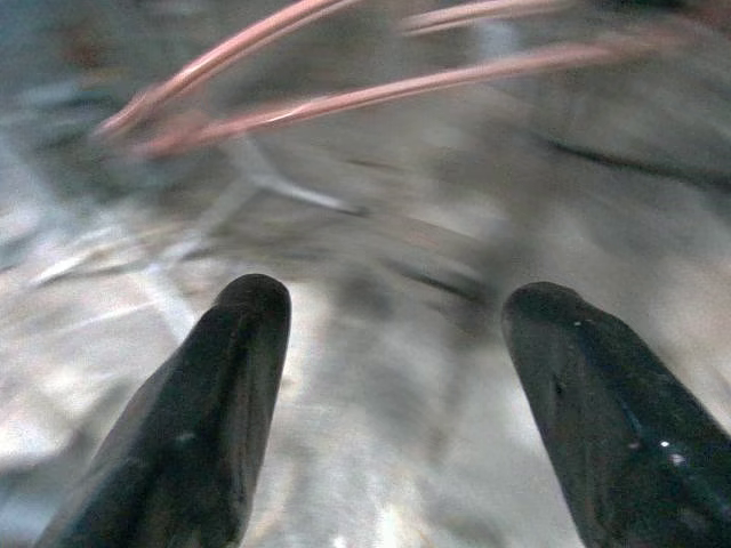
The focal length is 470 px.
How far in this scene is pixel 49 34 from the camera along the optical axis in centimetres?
86.9

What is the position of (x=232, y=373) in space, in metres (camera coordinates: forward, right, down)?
(0.065, -0.019, 0.014)

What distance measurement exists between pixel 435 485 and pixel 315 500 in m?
0.198

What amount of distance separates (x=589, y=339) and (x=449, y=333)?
2.722 feet

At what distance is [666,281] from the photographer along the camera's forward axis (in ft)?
2.916

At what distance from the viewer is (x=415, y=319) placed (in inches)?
35.82

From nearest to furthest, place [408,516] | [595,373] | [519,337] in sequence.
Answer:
[595,373], [519,337], [408,516]

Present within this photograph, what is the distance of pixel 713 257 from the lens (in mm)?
907

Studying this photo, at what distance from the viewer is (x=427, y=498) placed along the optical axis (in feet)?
2.440

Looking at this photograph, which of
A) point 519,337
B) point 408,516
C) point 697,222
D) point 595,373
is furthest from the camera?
point 697,222

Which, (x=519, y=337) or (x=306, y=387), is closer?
(x=519, y=337)

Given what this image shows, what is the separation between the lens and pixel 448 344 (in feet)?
2.872

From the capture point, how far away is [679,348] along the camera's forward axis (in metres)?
0.820

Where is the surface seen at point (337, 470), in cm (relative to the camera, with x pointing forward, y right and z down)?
(78.2, -5.6, 33.6)

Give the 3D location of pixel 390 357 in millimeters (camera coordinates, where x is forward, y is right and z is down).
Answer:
(876, 36, 162)

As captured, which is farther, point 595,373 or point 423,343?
point 423,343

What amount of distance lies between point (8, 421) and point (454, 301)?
0.901 m

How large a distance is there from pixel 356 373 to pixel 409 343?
0.115 metres

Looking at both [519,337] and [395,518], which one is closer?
[519,337]

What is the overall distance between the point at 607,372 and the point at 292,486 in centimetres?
80.8

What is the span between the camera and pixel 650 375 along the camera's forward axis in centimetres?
6.4

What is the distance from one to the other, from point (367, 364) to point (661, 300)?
0.567 m

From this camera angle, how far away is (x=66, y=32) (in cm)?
87.7
